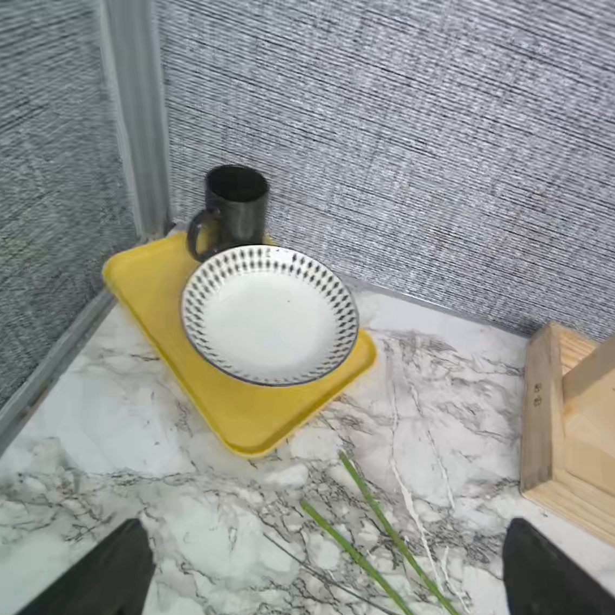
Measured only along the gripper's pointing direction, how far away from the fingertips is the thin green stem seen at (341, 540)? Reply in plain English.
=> Close to 14.1 centimeters.
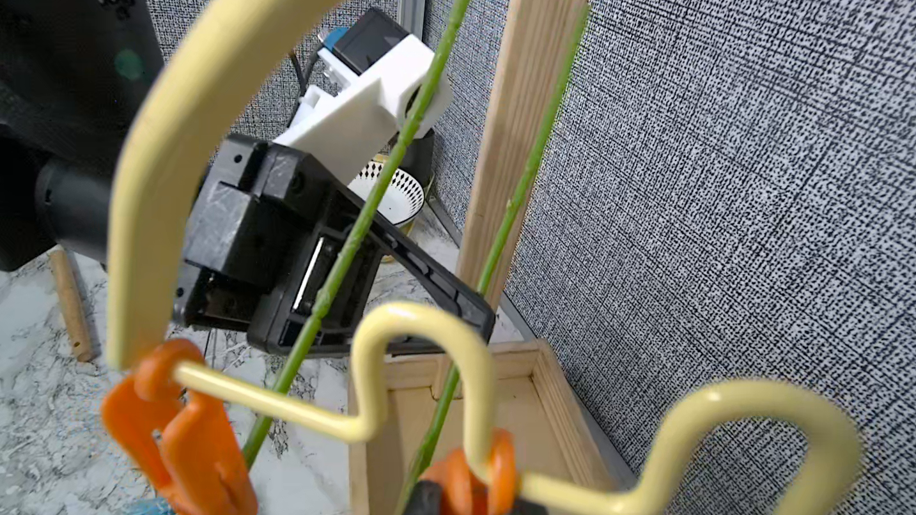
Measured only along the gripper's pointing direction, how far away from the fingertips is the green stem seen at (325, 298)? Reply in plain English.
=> Close to 7.1 centimeters.
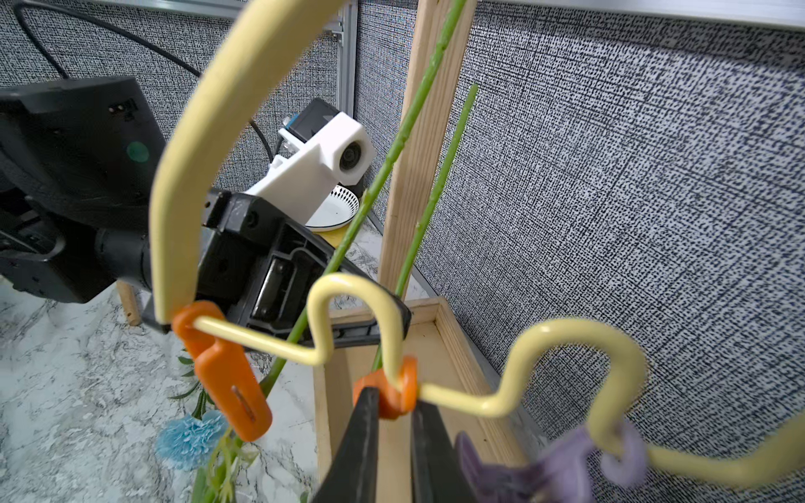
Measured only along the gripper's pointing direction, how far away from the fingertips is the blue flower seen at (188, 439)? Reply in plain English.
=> Close to 12.5 centimeters.
